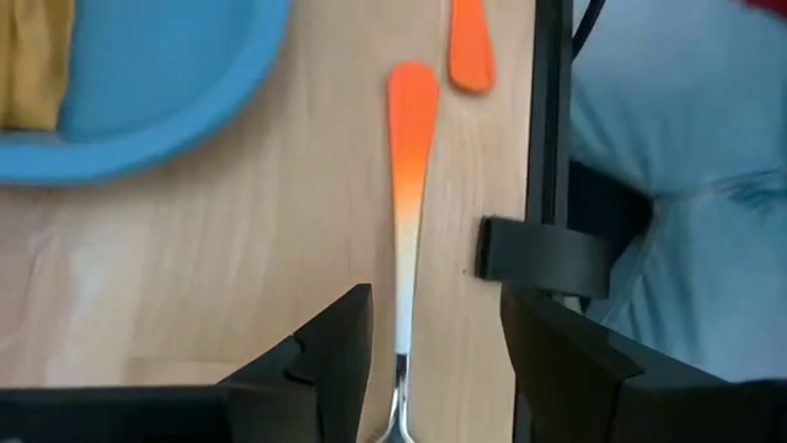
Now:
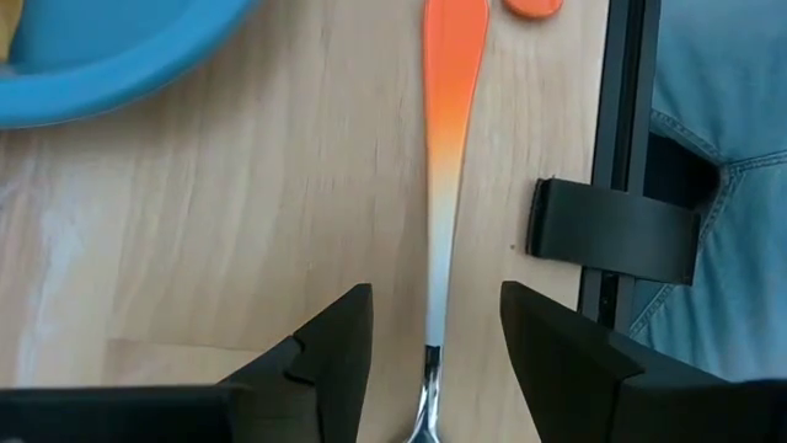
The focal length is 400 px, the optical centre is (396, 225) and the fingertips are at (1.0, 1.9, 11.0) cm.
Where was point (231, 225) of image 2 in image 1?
[234, 259]
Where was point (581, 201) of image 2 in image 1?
[518, 234]
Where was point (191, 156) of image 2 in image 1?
[200, 203]
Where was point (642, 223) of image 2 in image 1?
[568, 250]
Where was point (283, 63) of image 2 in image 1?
[276, 128]
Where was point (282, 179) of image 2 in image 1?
[275, 219]
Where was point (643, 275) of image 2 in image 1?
[573, 291]
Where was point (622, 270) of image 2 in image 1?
[556, 288]
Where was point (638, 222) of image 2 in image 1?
[565, 249]
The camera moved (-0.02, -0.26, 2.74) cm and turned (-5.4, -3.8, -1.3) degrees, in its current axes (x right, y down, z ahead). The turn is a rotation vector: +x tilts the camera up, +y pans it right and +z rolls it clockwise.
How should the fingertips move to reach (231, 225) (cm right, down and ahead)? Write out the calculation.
Same point in image 1: (234, 259)
Lens distortion: small
With the camera's turn undone = (234, 259) rotated by (5.4, 3.8, 1.3) degrees = (264, 218)
Parallax in x = 264 - 231 = 33 px
Pixels from centre = 264 - 396 = -132 px
Depth = (focal length × move right - pixels from centre × move ahead) / parallax = (400 × (-0.02) - (-132) × 2.74) / 33 = (-8 - (-361.68)) / 33 = 353.68 / 33 = 10.7 cm
Right of the camera = (x - centre x) × depth / focal length = (231 - 396) × 10.7 / 400 = -4.4 cm
Down from the camera = (y - centre y) × depth / focal length = (225 - 225) × 10.7 / 400 = 0.0 cm
Offset = (right, down, depth) - fingertips = (-4.4, 0.0, 10.7) - (1.0, 1.9, 11.0) = (-5.4, -1.9, -0.3) cm
Would the fingertips close on that exact spot? no
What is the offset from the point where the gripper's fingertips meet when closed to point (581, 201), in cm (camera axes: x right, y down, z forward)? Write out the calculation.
Same point in image 1: (518, 234)
Lens distortion: small
With the camera's turn undone = (518, 234) rotated by (5.4, 3.8, 1.3) degrees = (548, 199)
Parallax in x = 548 - 581 = -33 px
Pixels from centre = 548 - 396 = 152 px
Depth = (focal length × move right - pixels from centre × move ahead) / parallax = (400 × (-0.02) - 152 × 2.74) / (-33) = (-8 - 416.48) / (-33) = -424.48 / (-33) = 12.9 cm
Right of the camera = (x - centre x) × depth / focal length = (581 - 396) × 12.9 / 400 = 6.0 cm
Down from the camera = (y - centre y) × depth / focal length = (201 - 225) × 12.9 / 400 = -0.8 cm
Offset = (right, down, depth) - fingertips = (6.0, -0.8, 12.9) - (1.0, 1.9, 11.0) = (5.0, -2.7, 1.9) cm
Would the fingertips close on that exact spot? no
